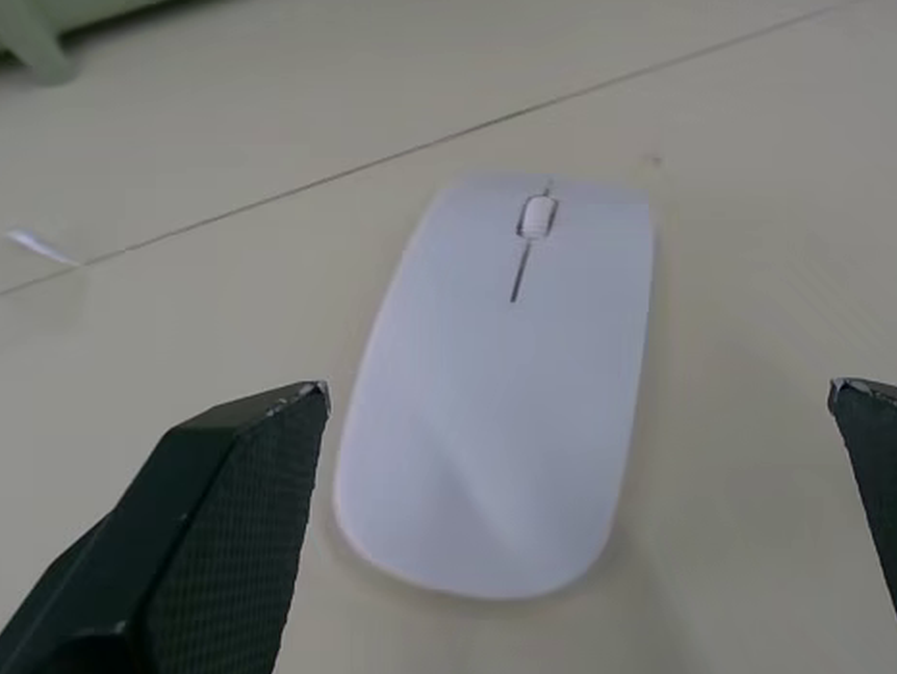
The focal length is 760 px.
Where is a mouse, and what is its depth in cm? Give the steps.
Location: (493, 399)
Edges: (361, 361), (633, 406)
Span in pixels = sqrt((633 - 361)^2 + (406 - 361)^2) = 276 px
True span ≈ 7.0 cm
Distance = focal length * true span / span in pixels = 760 * 7.0 / 276 = 19.3 cm
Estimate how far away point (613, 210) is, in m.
0.217
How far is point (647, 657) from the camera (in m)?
0.136
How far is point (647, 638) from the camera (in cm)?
13.9
